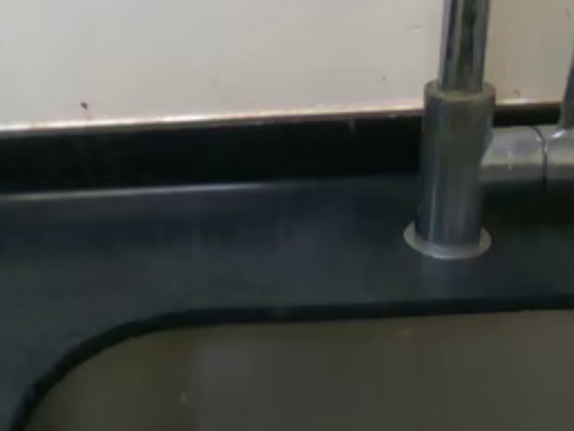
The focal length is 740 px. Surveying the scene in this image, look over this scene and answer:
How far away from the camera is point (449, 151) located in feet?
1.30

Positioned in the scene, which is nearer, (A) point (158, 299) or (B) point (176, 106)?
(A) point (158, 299)

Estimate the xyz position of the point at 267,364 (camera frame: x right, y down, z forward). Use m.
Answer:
(-0.011, 0.077, 0.384)

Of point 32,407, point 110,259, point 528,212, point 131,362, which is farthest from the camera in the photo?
point 528,212

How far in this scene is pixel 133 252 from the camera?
0.43 m

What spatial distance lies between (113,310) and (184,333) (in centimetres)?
4.1

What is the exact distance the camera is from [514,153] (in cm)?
39.7

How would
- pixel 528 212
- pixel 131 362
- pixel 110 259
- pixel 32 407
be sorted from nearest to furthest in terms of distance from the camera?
1. pixel 32 407
2. pixel 131 362
3. pixel 110 259
4. pixel 528 212

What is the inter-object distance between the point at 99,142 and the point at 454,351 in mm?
260

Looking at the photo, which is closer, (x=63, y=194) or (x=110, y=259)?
(x=110, y=259)

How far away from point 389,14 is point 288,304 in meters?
0.20

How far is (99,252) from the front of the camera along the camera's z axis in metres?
0.43

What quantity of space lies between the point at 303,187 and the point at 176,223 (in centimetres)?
9.2

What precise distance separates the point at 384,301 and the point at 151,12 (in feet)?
0.76

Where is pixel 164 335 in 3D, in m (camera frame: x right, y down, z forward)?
(-0.063, 0.061, 0.376)

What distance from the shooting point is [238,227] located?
45.6 centimetres

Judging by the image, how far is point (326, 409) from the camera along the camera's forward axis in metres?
0.40

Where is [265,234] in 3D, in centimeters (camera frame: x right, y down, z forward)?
(-1.4, 1.1, 44.7)

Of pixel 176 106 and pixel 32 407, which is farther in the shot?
pixel 176 106

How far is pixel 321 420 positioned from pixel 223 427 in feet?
0.17

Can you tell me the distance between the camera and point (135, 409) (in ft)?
1.21

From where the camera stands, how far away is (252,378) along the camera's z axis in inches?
15.14

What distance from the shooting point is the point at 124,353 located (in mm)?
367
